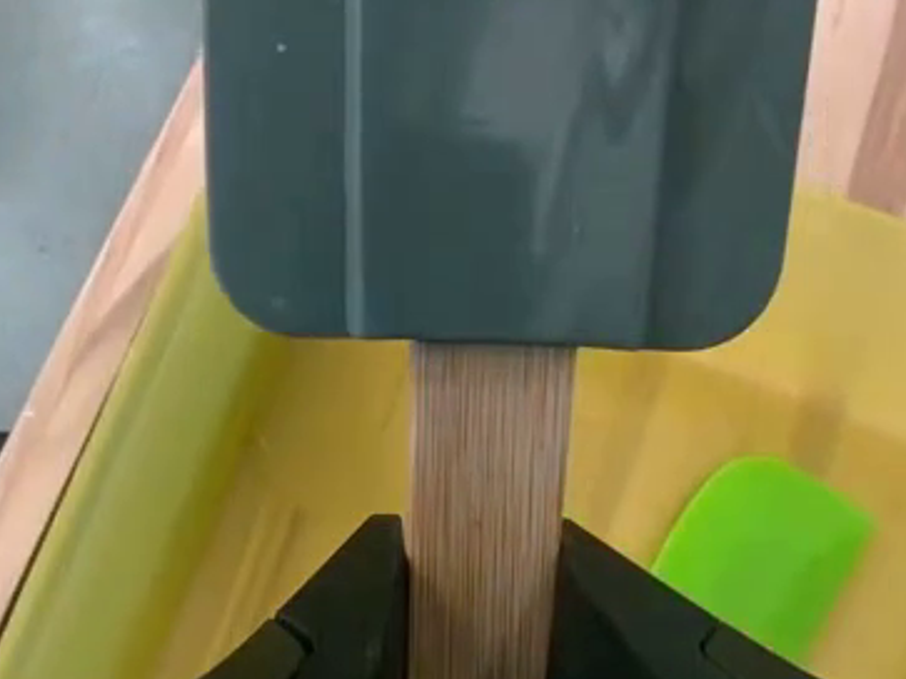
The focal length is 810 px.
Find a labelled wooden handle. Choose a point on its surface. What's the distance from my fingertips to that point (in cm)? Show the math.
Where the fingertips would meet: pixel (469, 569), depth: about 11.0 cm
Labelled wooden handle: pixel (492, 418), depth: about 8.7 cm
Ahead = object depth - fingertip depth = 8.7 - 11.0 = -2.3 cm
Right of the fingertips: about 0.0 cm
Down from the fingertips: about -2.0 cm
Straight-line distance = sqrt(ahead^2 + right^2 + down^2) = sqrt((-2.3)^2 + 0.0^2 + (-2.0)^2) = 3.0 cm
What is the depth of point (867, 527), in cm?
18.4
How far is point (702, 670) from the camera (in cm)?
6.6
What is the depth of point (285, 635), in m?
0.073
